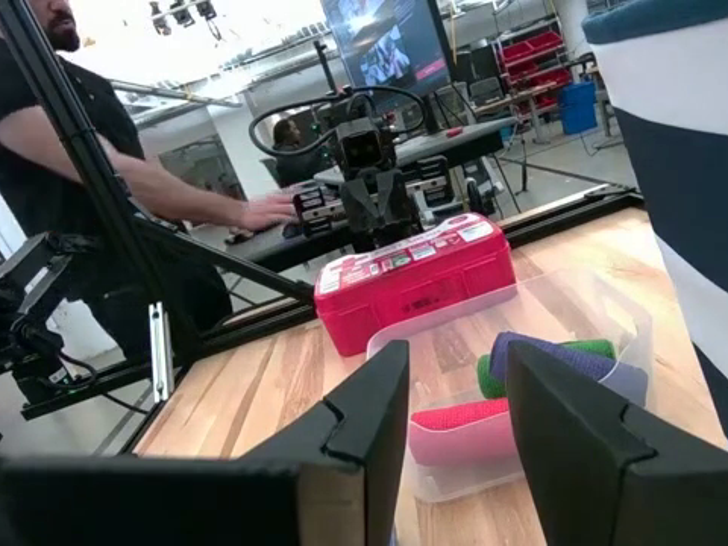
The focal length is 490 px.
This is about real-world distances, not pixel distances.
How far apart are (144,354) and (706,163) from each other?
876 mm

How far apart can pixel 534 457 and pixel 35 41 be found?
0.803 metres

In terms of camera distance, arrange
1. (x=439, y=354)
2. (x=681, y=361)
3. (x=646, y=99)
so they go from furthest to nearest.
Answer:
(x=439, y=354) → (x=681, y=361) → (x=646, y=99)

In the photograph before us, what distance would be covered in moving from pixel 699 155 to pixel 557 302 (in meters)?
0.323

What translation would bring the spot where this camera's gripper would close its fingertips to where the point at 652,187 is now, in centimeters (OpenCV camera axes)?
(10.3, -5.6, 9.1)

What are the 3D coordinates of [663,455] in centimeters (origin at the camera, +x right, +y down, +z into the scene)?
(3.6, 2.2, 5.5)

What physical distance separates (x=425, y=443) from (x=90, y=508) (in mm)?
332

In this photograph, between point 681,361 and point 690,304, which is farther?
point 681,361

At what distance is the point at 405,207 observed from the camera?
59.1 centimetres

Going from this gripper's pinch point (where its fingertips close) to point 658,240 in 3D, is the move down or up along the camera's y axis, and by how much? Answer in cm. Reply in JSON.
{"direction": "up", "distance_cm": 3.5}

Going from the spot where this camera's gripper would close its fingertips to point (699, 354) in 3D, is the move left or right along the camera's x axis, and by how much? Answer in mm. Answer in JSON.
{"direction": "right", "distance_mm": 154}

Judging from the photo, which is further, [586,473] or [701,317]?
[701,317]

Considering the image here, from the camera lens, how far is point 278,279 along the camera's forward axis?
76.2 centimetres

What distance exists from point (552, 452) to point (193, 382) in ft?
2.336

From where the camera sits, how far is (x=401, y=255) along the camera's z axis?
24.53 inches

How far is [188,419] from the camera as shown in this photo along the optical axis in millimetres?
612

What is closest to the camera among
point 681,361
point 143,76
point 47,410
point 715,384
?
point 715,384

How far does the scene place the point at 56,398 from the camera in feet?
2.715

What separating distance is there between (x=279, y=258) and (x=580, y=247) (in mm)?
670

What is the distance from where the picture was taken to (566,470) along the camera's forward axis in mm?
71

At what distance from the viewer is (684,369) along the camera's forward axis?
0.354m

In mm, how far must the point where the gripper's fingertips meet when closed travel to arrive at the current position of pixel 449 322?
390

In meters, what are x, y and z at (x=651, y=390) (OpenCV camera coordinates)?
(0.216, 0.088, 0.347)

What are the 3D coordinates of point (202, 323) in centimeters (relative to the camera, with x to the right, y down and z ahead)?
(-27.6, 8.8, 87.6)

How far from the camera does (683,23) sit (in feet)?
0.379

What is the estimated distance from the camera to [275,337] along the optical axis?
77.3 centimetres

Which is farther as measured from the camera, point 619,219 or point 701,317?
point 619,219
